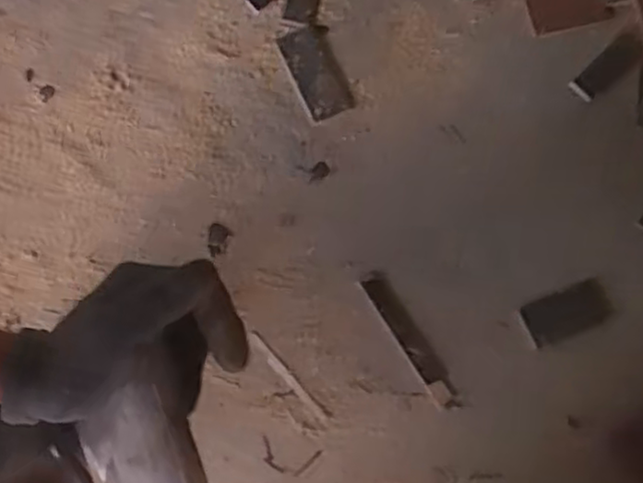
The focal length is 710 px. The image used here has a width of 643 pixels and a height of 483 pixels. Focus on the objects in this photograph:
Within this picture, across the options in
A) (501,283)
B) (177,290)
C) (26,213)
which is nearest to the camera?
(177,290)

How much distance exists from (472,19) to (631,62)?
0.354 metres

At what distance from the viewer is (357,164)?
1599 millimetres

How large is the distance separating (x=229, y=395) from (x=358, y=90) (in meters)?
0.723

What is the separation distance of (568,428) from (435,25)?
0.903 meters

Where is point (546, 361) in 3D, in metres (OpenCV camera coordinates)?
(0.443, 0.249, 1.567)

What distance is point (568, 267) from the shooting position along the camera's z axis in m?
1.626

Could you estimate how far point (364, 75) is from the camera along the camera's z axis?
1.642 meters

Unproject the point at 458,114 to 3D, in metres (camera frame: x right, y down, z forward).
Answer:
(0.284, -0.275, 1.698)

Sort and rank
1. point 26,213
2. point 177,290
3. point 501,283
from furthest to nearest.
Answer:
point 501,283, point 26,213, point 177,290

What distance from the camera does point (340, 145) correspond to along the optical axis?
5.273 ft

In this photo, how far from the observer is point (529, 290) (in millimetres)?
1588

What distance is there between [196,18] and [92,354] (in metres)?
1.388

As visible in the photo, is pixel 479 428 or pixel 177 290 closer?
pixel 177 290

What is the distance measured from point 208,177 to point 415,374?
59.9 centimetres

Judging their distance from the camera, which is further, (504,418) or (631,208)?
(631,208)

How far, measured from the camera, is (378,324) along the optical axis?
4.959ft

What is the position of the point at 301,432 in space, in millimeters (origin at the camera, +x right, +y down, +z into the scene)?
(-45, 387, 1439)

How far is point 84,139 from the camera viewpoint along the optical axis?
59.09 inches

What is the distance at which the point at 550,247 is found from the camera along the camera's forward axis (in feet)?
5.344

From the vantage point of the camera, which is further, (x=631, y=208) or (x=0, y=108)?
(x=631, y=208)

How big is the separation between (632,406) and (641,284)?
0.868 feet

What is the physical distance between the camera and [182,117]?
5.136ft
